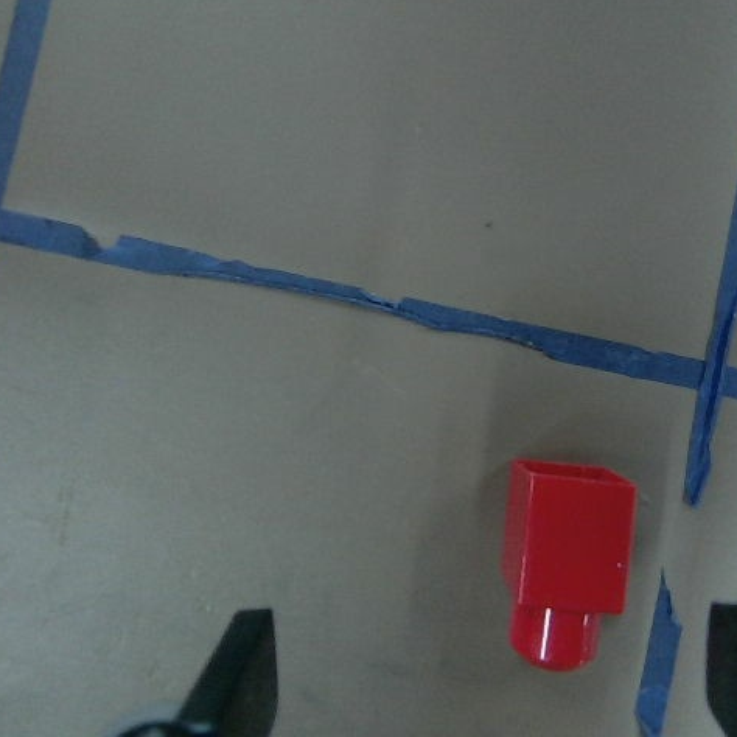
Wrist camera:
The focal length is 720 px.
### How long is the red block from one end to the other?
About 0.061 m

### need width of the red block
About 0.037 m

